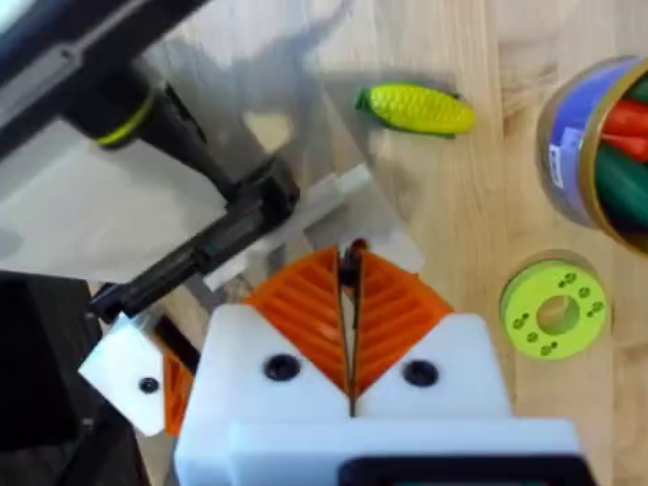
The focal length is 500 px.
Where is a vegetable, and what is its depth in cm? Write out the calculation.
Pixel: (415, 111)
Edge pixels: (357, 99), (475, 116)
Span in pixels = √((475 − 357)² + (116 − 99)²) = 119 px
Actual span ≈ 8.9 cm
Distance from the camera = focal length × actual span ÷ span in pixels = 500 × 8.9 ÷ 119 = 37.4 cm
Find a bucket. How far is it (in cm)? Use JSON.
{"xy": [567, 151], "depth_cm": 34.2}
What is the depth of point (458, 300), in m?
0.44
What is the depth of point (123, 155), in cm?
14.5
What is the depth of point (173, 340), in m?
0.26
